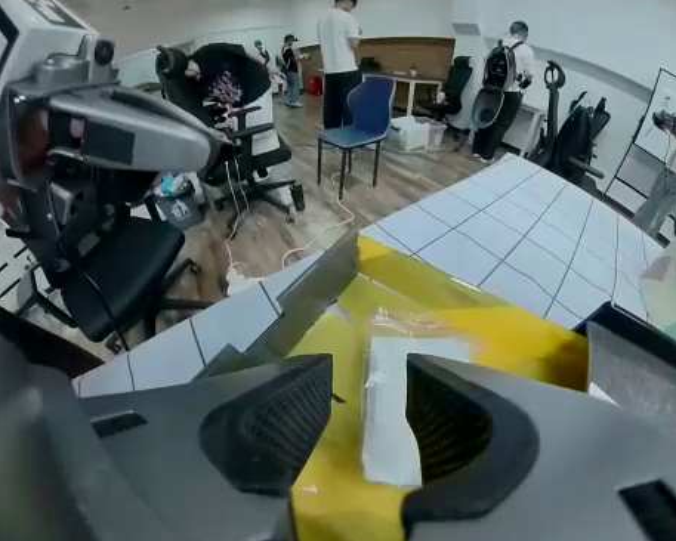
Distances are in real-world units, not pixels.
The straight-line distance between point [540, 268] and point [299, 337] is 258 mm.
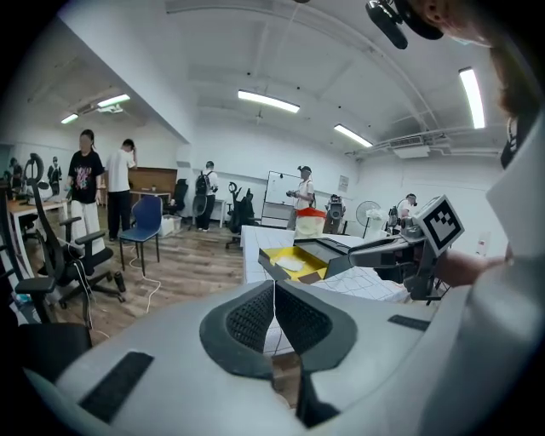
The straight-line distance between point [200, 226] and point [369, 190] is 5355 mm.
